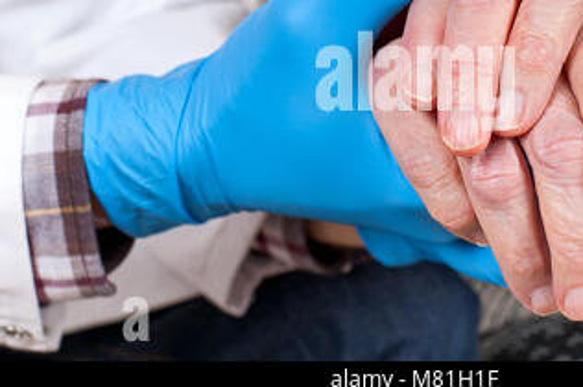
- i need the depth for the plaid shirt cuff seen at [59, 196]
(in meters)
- Maybe 0.449 meters.
